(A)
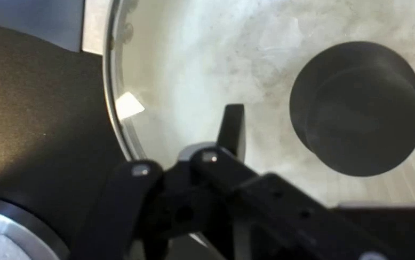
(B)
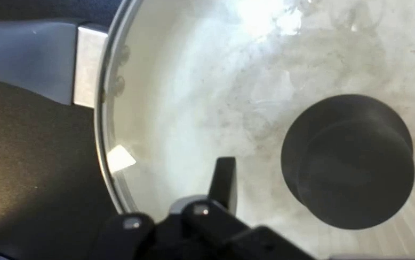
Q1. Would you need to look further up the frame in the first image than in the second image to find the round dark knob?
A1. Yes.

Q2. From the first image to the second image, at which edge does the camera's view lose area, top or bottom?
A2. Bottom.

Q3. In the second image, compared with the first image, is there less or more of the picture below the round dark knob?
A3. Less.

